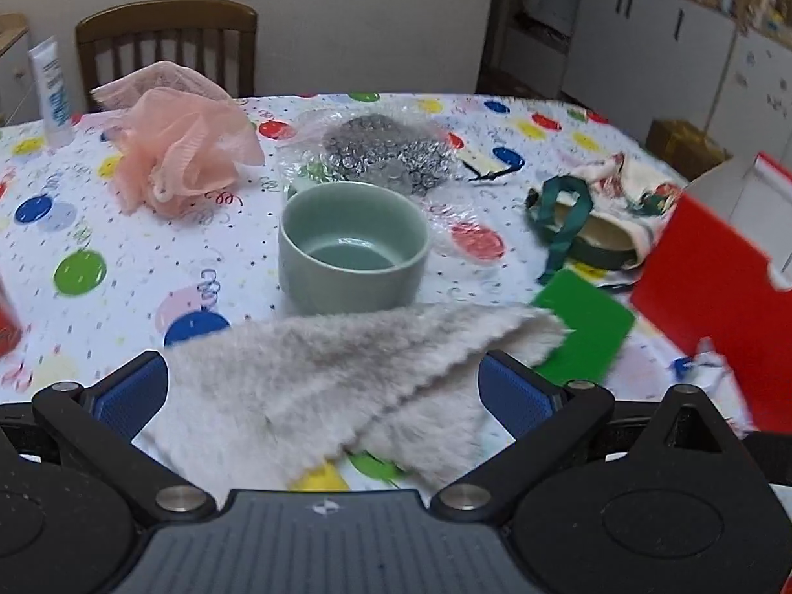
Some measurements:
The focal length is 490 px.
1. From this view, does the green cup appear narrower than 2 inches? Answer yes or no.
No.
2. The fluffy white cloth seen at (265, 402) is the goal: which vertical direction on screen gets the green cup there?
down
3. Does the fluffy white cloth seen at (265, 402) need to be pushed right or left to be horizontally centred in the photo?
right
